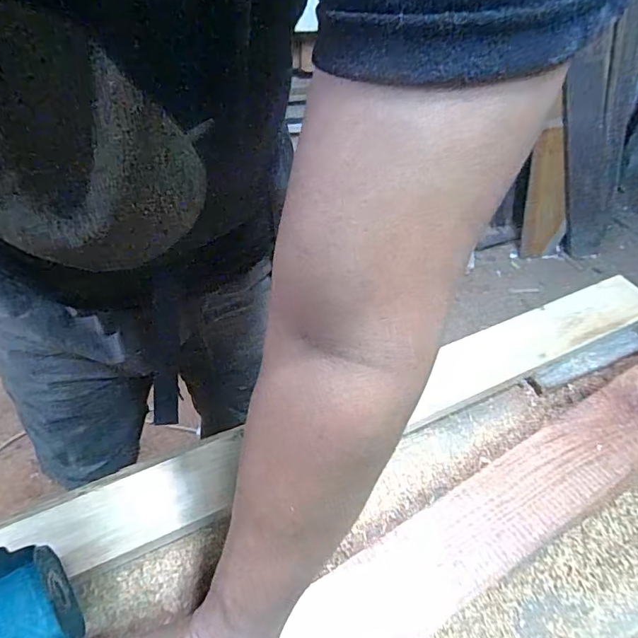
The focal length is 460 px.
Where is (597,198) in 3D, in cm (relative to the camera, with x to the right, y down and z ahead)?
(103.8, -44.3, 179.9)

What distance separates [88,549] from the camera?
0.440 metres

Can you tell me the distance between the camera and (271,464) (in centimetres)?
24.1

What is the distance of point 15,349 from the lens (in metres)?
0.480

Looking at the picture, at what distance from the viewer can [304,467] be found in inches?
8.77

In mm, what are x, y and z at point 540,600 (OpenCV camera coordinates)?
(228, 290, 463)

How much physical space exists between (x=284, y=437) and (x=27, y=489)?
1.197 meters

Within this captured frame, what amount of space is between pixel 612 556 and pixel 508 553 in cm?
17.1

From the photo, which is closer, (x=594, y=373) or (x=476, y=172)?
(x=476, y=172)

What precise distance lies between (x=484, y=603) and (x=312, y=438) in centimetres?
37.5

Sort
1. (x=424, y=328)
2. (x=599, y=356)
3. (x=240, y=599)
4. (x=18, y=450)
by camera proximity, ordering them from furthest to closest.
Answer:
(x=18, y=450), (x=599, y=356), (x=240, y=599), (x=424, y=328)

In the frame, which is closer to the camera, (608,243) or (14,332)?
(14,332)

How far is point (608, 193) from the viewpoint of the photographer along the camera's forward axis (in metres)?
1.796

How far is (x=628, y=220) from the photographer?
5.802 feet

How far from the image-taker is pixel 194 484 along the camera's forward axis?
49.1 cm

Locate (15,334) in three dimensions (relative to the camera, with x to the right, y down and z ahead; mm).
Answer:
(-311, 17, 470)

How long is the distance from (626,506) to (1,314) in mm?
711

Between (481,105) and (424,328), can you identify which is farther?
(424,328)

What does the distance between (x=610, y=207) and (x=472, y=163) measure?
76.53 inches

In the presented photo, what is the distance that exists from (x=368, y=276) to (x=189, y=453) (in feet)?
1.344

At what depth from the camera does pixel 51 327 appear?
46.8cm

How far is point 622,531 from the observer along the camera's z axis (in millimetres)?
508

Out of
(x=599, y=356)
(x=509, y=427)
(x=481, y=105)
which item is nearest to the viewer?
(x=481, y=105)
